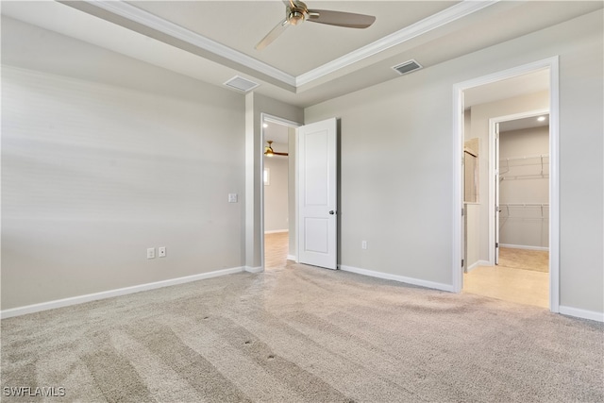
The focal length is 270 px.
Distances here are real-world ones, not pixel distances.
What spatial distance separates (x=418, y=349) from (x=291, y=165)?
3.70m

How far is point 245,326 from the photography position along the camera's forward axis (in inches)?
87.3

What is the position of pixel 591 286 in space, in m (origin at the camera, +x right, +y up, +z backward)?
(2.46, -0.72, -2.33)

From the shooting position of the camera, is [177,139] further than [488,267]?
No

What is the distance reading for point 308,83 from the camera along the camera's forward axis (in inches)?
151

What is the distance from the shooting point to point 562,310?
2436mm

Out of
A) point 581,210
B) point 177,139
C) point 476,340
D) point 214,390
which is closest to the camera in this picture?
point 214,390

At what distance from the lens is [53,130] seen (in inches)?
101

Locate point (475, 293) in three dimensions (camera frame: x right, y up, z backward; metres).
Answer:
(1.91, -1.02, -3.02)

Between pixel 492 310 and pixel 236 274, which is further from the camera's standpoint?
pixel 236 274

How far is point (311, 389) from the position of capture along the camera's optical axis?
146 centimetres

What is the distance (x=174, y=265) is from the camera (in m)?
3.37

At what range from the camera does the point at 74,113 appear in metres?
2.67

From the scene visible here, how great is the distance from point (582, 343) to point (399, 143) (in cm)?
248

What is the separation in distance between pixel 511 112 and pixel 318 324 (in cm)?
431

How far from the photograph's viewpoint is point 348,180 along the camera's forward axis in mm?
4090

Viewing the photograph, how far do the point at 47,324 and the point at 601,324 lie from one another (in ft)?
14.9

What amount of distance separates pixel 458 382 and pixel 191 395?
1.44m

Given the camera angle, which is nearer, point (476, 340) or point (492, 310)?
point (476, 340)

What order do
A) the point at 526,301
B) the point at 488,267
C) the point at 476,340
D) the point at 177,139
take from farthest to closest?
the point at 488,267 → the point at 177,139 → the point at 526,301 → the point at 476,340

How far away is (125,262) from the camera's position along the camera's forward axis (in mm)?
2996

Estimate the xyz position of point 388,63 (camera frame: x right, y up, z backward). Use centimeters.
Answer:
(98, 156, -310)

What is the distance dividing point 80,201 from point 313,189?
2.92m
